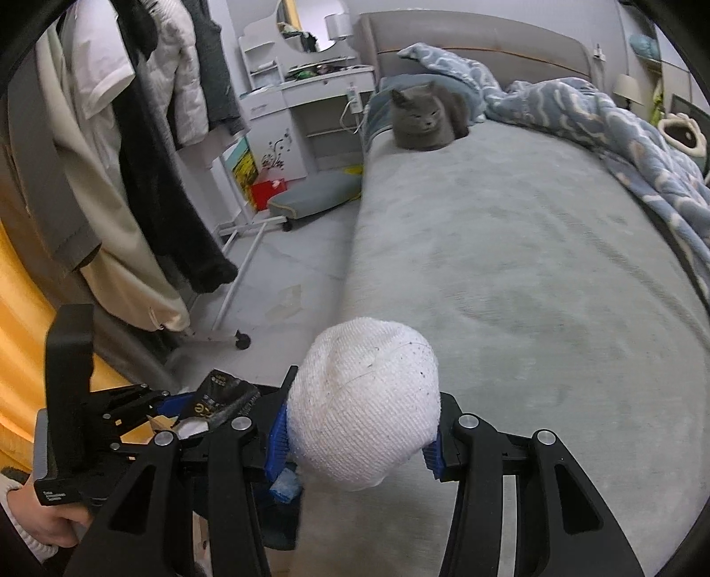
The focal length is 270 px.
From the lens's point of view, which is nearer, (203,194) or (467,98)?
(467,98)

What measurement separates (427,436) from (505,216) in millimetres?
294

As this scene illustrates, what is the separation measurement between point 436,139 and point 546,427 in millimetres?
561

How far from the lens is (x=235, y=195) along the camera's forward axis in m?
1.14

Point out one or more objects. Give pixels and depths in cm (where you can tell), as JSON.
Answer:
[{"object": "rack", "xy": [251, 258], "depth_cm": 111.7}, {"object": "grey bed", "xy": [510, 249], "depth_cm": 23.9}, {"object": "white knitted sock", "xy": [362, 411], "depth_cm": 7.3}, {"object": "white dresser", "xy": [311, 107], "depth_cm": 129.8}, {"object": "grey cat", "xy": [428, 118], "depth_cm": 44.0}, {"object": "blue blanket", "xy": [621, 133]}]

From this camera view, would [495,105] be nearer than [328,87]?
Yes

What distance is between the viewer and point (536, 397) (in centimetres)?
13.8

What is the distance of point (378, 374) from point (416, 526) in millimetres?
107

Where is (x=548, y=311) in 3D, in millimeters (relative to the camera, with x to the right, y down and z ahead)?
(156, 10, 180)

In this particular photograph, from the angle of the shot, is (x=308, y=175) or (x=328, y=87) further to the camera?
(x=308, y=175)

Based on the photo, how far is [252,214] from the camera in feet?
4.37

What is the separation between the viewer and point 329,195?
1.23 meters

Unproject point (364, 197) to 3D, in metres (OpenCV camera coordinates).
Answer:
(0.016, -0.170, 0.437)

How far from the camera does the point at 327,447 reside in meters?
0.07

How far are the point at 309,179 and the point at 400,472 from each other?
1492mm

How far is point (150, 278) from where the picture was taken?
43.4 cm

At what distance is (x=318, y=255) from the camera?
1.03 metres

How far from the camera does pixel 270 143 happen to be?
1.32 m
